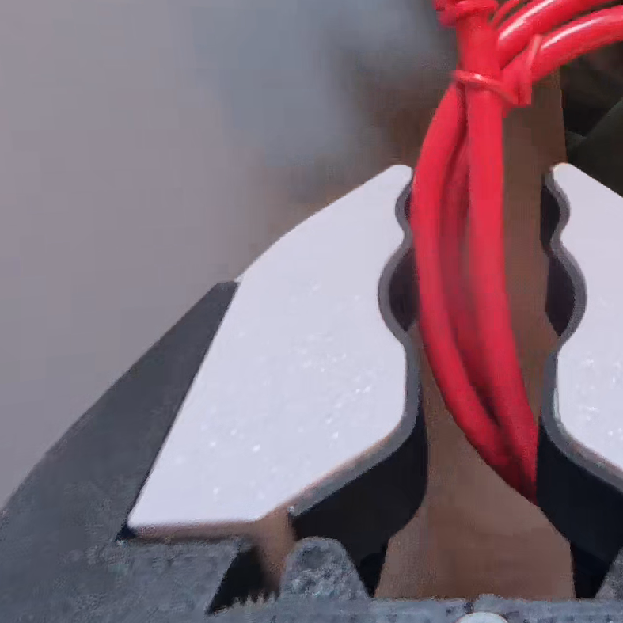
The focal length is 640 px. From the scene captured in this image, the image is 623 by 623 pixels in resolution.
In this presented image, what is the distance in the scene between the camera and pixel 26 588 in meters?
0.071

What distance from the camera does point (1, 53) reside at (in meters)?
0.154

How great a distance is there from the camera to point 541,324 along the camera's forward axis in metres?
0.262

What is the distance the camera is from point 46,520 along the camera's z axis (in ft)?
0.249

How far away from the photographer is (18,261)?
5.97 inches

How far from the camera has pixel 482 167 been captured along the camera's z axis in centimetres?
10.1
